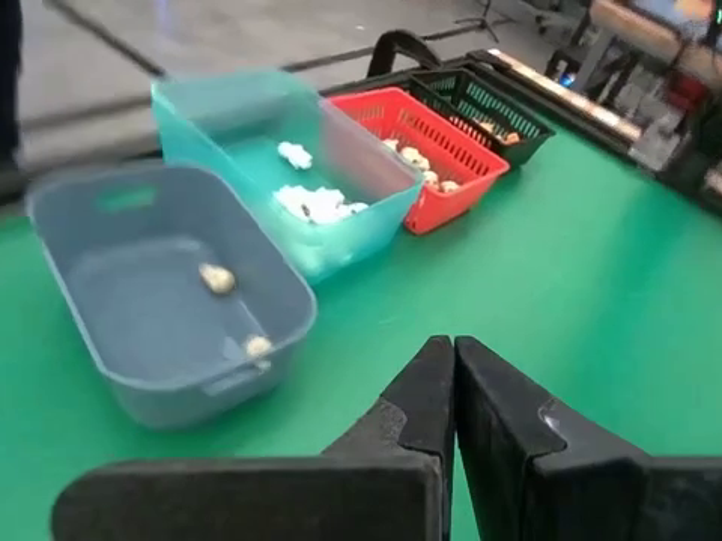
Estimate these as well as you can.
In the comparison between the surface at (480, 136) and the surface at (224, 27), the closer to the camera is the surface at (480, 136).
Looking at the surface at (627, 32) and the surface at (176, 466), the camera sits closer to the surface at (176, 466).
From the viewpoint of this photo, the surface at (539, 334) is 0.378 metres away.
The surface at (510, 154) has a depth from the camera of 0.510 metres.
